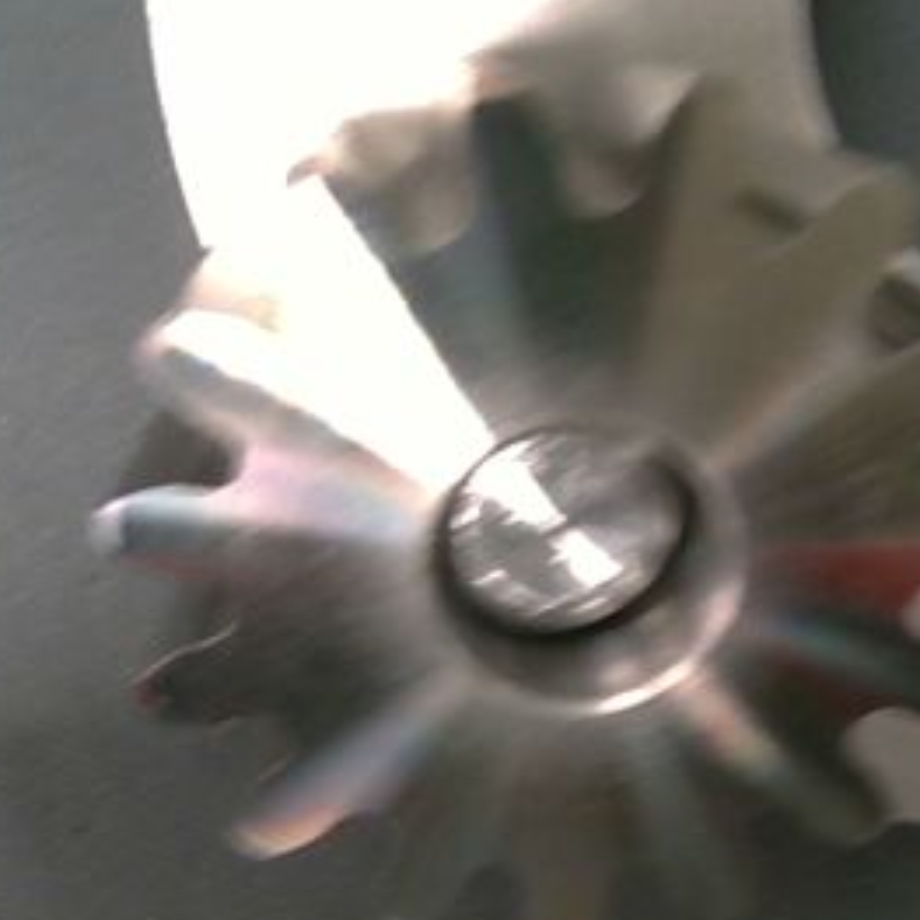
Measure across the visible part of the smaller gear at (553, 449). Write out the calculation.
True span ≈ 4.6 cm
Endpoints: (475, 97), (646, 866)
Apparent span = √((646 - 475)² + (866 - 97)²) = 788 px
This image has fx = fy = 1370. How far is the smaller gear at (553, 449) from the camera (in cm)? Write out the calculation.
Depth = focal length × true span / apparent span = 1370 × 4.6 / 788 = 8.0 cm
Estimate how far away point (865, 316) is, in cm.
7.8
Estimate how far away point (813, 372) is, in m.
0.076
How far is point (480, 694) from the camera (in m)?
0.082
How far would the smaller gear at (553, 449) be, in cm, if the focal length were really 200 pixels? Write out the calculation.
Depth = focal length × true span / apparent span = 200 × 4.6 / 788 = 1.2 cm
